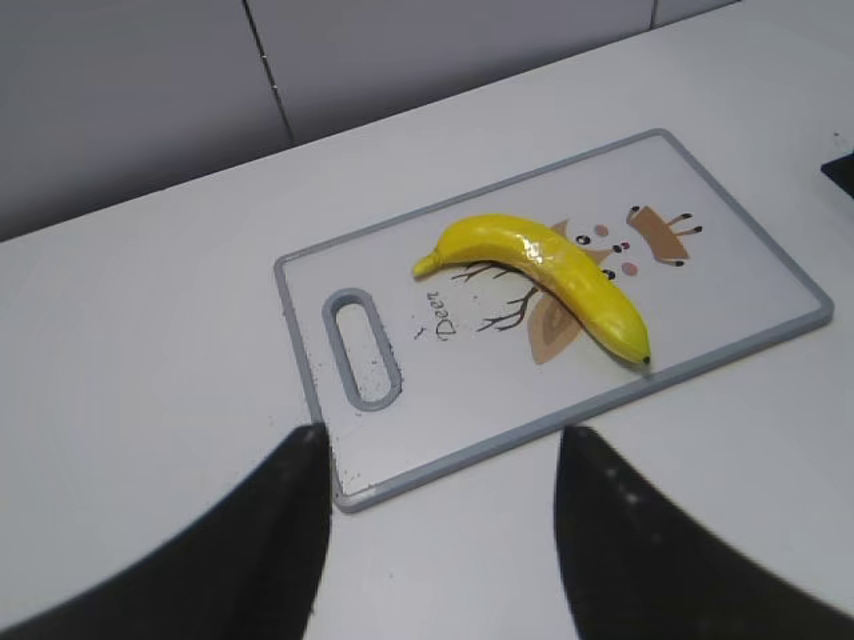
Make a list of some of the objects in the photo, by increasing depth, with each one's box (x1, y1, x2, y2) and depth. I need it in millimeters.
white cutting board: [275, 131, 833, 511]; 460 mm
yellow banana: [414, 215, 650, 364]; 471 mm

